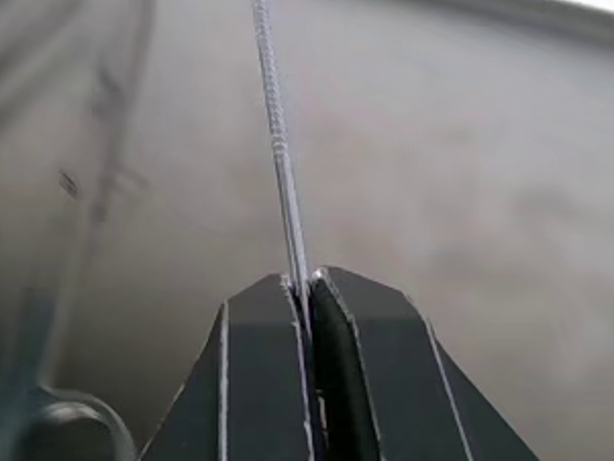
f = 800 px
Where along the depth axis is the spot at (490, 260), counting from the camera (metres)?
0.163 m
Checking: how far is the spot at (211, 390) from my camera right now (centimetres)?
7.2 cm
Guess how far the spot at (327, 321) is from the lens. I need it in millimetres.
84 mm
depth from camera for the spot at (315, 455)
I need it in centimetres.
6.3 cm
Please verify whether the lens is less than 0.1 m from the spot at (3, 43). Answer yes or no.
No
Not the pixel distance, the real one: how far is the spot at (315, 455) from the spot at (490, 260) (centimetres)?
10.6 cm
